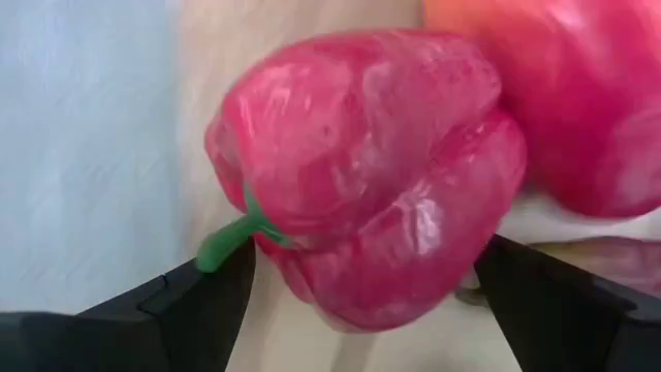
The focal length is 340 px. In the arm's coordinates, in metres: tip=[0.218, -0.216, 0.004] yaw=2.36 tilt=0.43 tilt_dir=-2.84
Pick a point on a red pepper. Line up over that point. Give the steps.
Red pepper: at (368, 144)
Where the gripper would land: (364, 247)
Error right in the picture ≈ -0.011 m
Error up in the picture ≈ 0.027 m
Picture right, in the arm's axes = (cos(yaw), sin(yaw)) = (cos(2.36), sin(2.36)) = (-0.710, 0.704)
Picture up, in the arm's axes = (-sin(yaw), cos(yaw)) = (-0.704, -0.710)
Move = error right × picture right + error up × picture up = -0.011 × (-0.710, 0.704) + 0.027 × (-0.704, -0.710) = (-0.011, -0.027) m
Target = tip + move = (0.218, -0.216) + (-0.011, -0.027) = (0.207, -0.243) m
Distance to move = √((-0.011)² + (-0.027)²) = 0.029 m
Lined up already (within 0.02 m)? 0.029 ≥ 0.02, so no
